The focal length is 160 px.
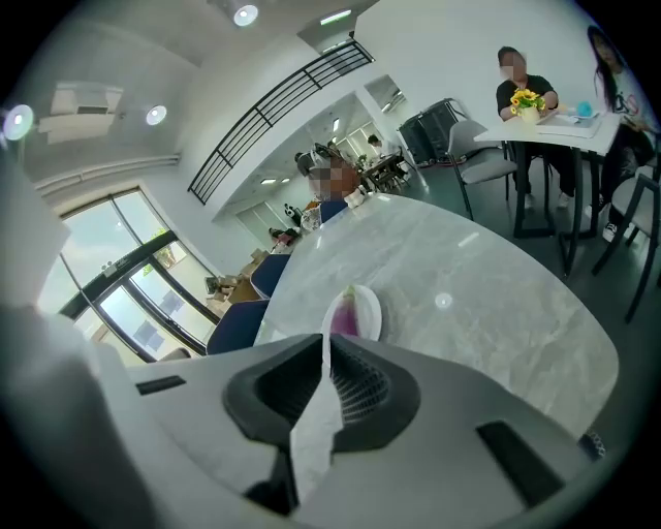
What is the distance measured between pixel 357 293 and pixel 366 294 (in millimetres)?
26

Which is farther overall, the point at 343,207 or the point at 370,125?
the point at 370,125

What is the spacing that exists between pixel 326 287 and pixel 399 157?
3414 mm

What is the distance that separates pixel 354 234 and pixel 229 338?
2.080 ft

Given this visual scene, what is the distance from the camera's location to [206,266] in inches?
137.07

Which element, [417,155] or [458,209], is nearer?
[458,209]

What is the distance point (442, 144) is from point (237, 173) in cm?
458.6

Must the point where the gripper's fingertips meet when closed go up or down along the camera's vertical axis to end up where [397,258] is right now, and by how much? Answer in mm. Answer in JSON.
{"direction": "up", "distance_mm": 56}

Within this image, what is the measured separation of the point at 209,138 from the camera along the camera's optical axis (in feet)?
9.73

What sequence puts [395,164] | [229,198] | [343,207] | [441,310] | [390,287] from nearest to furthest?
1. [441,310]
2. [390,287]
3. [343,207]
4. [395,164]
5. [229,198]

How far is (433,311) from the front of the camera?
20.1cm

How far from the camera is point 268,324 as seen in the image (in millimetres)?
490

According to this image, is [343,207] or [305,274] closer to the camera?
[305,274]

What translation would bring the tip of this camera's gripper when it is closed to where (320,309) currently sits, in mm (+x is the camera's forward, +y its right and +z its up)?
(275, -14, -71)

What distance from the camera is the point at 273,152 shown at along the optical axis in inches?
127.63

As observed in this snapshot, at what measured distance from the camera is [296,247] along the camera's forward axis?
1065 millimetres

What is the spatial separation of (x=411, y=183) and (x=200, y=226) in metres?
5.26

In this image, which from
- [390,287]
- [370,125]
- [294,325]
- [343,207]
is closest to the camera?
[390,287]

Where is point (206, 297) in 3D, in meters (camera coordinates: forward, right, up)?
(2.896, -2.727, -0.818)

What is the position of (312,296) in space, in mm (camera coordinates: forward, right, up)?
(455, -50, -106)

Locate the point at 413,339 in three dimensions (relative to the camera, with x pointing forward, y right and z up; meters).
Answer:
(0.191, 0.119, -0.112)

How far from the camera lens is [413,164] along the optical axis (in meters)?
3.08

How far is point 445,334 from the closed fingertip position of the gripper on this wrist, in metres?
0.18

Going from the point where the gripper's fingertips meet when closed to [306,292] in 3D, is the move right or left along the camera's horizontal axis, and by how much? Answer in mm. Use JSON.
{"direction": "left", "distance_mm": 67}

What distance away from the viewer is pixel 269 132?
2.98 meters

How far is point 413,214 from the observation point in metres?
0.43

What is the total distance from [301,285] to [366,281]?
28.0 centimetres
